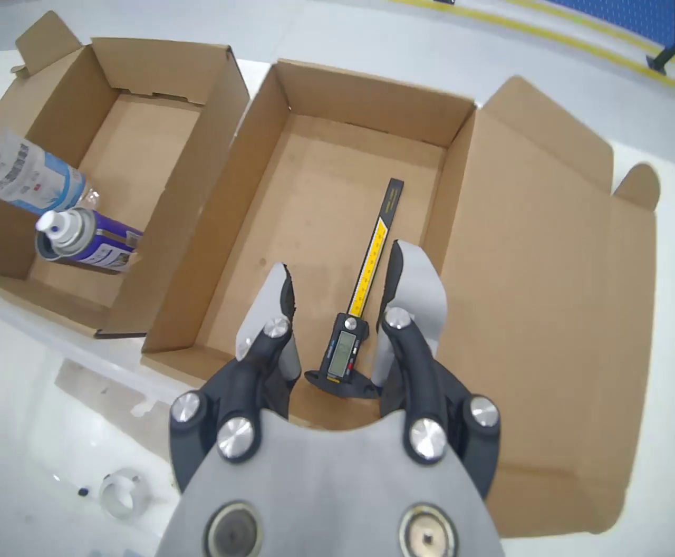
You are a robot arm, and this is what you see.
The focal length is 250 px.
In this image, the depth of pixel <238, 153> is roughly 10 inches.
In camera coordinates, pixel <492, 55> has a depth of 53 inches.
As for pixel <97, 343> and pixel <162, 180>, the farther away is pixel <162, 180>.
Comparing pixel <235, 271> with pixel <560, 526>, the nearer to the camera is pixel <560, 526>.
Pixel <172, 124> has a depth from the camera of 13 inches.
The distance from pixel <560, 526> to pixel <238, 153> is 16 inches.
